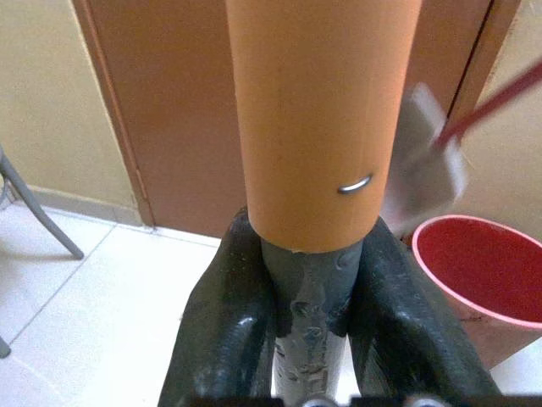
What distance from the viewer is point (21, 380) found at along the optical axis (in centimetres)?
79.3

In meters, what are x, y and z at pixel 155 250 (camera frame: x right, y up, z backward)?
(-0.369, -0.143, -1.064)

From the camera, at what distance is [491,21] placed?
570 mm

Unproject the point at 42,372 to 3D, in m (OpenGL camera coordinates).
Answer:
(-0.545, -0.394, -0.803)

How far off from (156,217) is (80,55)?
1.661ft

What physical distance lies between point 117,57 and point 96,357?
28.05 inches

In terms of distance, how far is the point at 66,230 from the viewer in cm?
112.3

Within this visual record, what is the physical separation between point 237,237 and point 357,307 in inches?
1.11

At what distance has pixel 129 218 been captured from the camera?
113.3 centimetres

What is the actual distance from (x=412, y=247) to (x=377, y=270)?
722 mm

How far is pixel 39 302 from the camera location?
3.050 feet

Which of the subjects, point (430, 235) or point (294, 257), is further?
point (430, 235)

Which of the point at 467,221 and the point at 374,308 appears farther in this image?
the point at 467,221

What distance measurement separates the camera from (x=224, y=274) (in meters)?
0.065

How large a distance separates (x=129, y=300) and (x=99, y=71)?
59.0 centimetres

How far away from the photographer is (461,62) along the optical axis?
0.624 m

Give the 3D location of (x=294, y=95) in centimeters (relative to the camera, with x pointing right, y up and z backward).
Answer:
(0.3, 1.8, -5.7)

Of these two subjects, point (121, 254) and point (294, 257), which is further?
point (121, 254)

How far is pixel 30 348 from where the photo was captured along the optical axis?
0.841 m

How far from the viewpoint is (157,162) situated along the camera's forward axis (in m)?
0.955

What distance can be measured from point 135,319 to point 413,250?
0.707 meters

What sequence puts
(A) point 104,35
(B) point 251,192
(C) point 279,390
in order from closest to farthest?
(B) point 251,192, (C) point 279,390, (A) point 104,35

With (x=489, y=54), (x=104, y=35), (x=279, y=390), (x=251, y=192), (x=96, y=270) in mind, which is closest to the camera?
(x=251, y=192)
